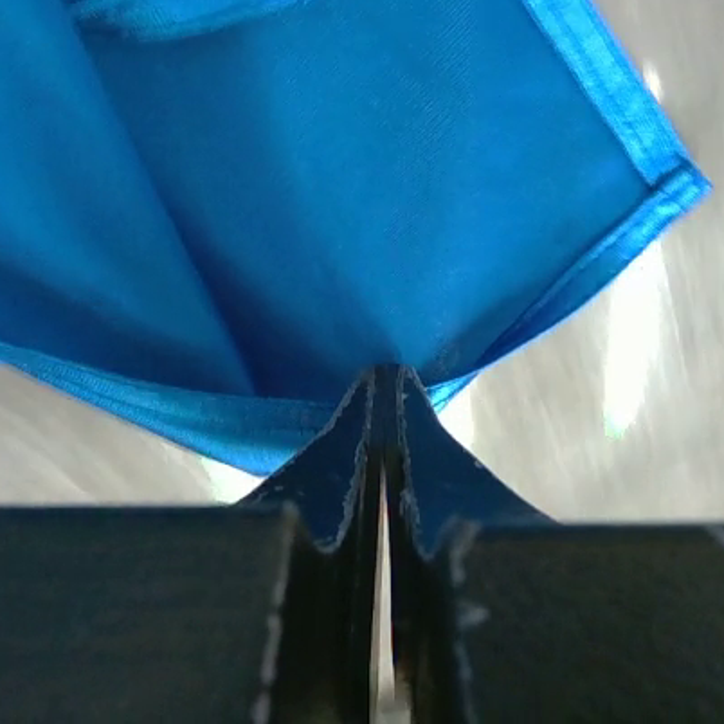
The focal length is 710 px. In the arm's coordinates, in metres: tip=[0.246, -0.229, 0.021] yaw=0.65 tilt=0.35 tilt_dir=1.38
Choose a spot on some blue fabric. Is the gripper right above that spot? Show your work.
Blue fabric: pixel (200, 139)
Spot straight below the gripper: (377, 361)
Error right in the image ≈ -0.029 m
Error up in the image ≈ 0.053 m
Image right, in the arm's axes = (cos(yaw), sin(yaw)) = (cos(0.65), sin(0.65)) = (0.796, 0.605)
Image up, in the arm's axes = (-sin(yaw), cos(yaw)) = (-0.605, 0.796)
Move = error right * image right + error up * image up = -0.029 * (0.796, 0.605) + 0.053 * (-0.605, 0.796) = (-0.055, 0.025) m
Target = tip + move = (0.246, -0.229) + (-0.055, 0.025) = (0.191, -0.204) m
Distance to move = sqrt((-0.055)^2 + 0.025^2) = 0.060 m
Lined up (within 0.02 m)? 0.060 >= 0.02, so no
